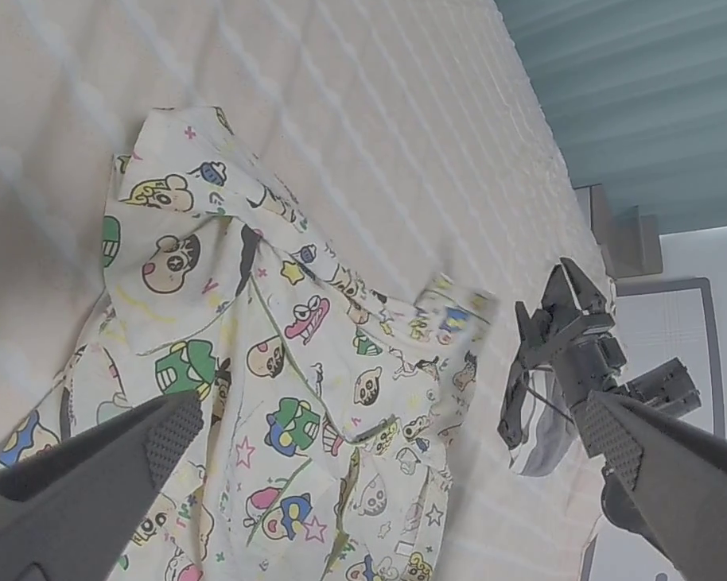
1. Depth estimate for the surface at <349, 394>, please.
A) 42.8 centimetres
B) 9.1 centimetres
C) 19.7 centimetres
A
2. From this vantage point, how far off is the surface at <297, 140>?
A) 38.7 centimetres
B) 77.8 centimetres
A
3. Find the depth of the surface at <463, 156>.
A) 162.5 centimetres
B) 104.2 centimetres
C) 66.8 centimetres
C
